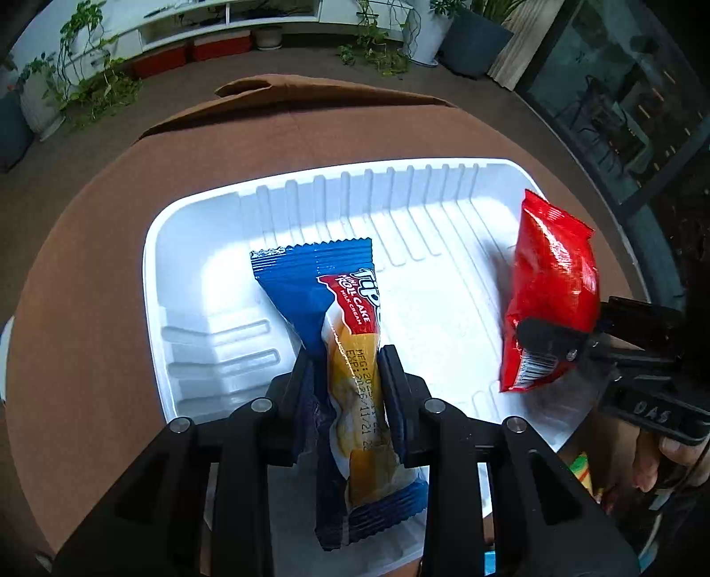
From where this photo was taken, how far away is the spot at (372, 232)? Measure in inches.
7.8 in

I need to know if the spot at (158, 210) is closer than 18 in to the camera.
yes

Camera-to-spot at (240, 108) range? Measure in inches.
9.5 in

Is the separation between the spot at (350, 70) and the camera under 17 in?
no

